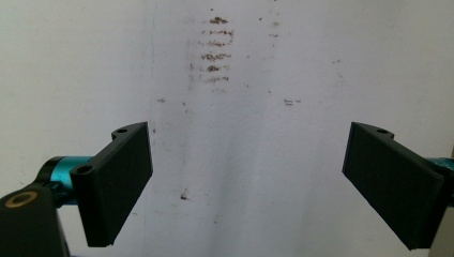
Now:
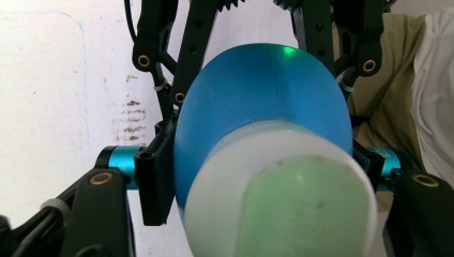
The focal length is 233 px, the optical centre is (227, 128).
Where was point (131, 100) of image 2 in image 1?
[215, 16]
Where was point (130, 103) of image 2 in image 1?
[213, 20]
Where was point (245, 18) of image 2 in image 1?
out of view
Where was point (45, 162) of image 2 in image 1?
[95, 89]
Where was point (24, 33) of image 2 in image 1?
out of view
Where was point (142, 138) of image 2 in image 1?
[225, 70]
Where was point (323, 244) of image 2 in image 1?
out of view
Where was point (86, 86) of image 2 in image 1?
out of view
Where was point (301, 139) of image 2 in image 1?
out of view
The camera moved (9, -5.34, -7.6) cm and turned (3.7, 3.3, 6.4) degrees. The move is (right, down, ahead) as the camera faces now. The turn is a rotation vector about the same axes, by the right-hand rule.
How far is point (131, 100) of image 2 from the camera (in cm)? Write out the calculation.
Same point in image 1: (215, 16)
Lens distortion: small
Corrected for the turn = (215, 16) rotated by (-3.7, -3.3, -6.4) degrees = (191, 36)
Disparity in y = 36 - 100 = -64 px
Pixels from centre = 36 - 128 = -92 px
Depth = (focal length * move down - pixels from centre * move ahead) / disparity = (233 * (-5.34) - (-92) * (-7.6)) / (-64) = (-1244.22 - 699.2) / (-64) = -1943.42 / (-64) = 30.4 cm
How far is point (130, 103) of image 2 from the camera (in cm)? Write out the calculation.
Same point in image 1: (213, 20)
Lens distortion: small
Corrected for the turn = (213, 20) rotated by (-3.7, -3.3, -6.4) degrees = (189, 40)
Disparity in y = 40 - 103 = -63 px
Pixels from centre = 40 - 128 = -88 px
Depth = (focal length * move down - pixels from centre * move ahead) / disparity = (233 * (-5.34) - (-88) * (-7.6)) / (-63) = (-1244.22 - 668.8) / (-63) = -1913.02 / (-63) = 30.4 cm
